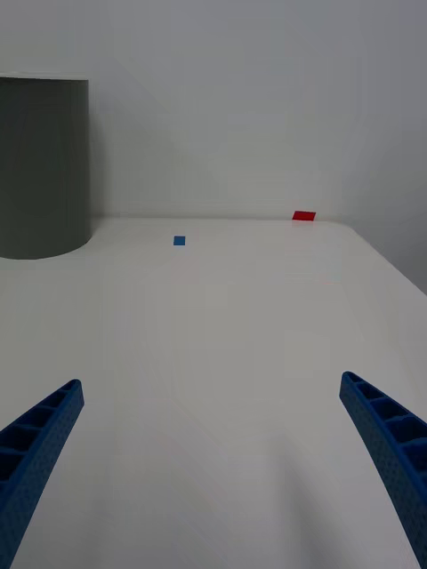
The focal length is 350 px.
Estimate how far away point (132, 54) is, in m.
0.527
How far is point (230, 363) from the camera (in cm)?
33.8
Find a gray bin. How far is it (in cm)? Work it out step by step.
Position in the image: (43, 170)
Edge pixels: (45, 79), (45, 257)
Apparent span = 257 - 79 = 178 px
Physical span ~ 22.7 cm
Distance = focal length * physical span / apparent span = 350 * 22.7 / 178 = 44.6 cm
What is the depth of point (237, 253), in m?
0.549
